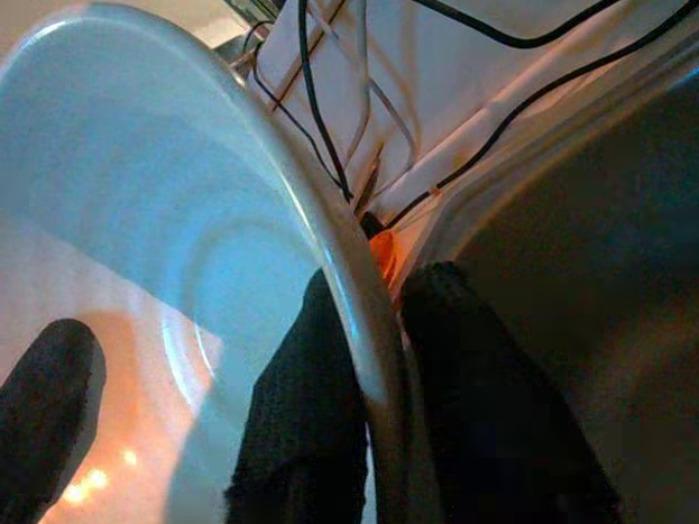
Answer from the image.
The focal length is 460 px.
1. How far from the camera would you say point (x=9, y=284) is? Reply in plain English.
Point (x=9, y=284) sits about 14.1cm away.
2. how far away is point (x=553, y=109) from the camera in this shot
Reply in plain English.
Around 36.4cm.
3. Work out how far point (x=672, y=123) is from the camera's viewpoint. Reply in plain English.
Depth: 26.8cm.
